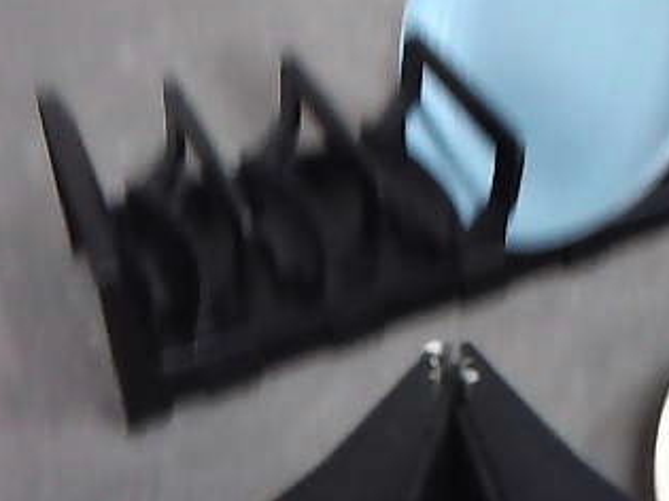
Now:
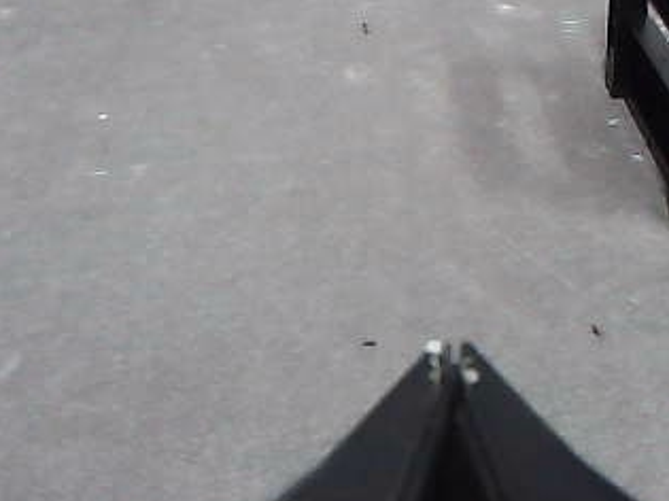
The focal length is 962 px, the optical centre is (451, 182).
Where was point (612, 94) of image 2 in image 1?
[74, 254]
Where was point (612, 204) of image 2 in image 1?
[64, 406]
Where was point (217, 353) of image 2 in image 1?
out of view
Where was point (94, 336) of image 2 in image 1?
out of view
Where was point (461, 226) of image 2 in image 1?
out of view
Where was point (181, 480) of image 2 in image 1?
out of view
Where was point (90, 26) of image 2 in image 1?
out of view
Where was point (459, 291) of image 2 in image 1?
out of view
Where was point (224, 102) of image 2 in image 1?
out of view
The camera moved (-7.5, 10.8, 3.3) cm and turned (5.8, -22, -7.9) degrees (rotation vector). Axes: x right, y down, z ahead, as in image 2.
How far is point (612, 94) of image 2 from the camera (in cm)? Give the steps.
In image 1: (74, 254)
Lens distortion: small
Without the rotation = (74, 254) rotated by (-5.8, 22, 7.9) degrees = (446, 320)
Shift in y = 320 - 94 = 226 px
Pixels from centre = 320 - 182 = 138 px
Depth = (focal length * move down - pixels from centre * move ahead) / shift = (962 * 10.8 - 138 * 3.3) / 226 = (10389.6 - 455.4) / 226 = 9934.2 / 226 = 44.0 cm
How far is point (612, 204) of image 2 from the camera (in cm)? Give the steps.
In image 1: (64, 406)
Lens distortion: small
Without the rotation = (64, 406) rotated by (-5.8, 22, 7.9) degrees = (416, 462)
Shift in y = 462 - 204 = 258 px
Pixels from centre = 462 - 182 = 280 px
Depth = (focal length * move down - pixels from centre * move ahead) / shift = (962 * 10.8 - 280 * 3.3) / 258 = (10389.6 - 924) / 258 = 9465.6 / 258 = 36.7 cm
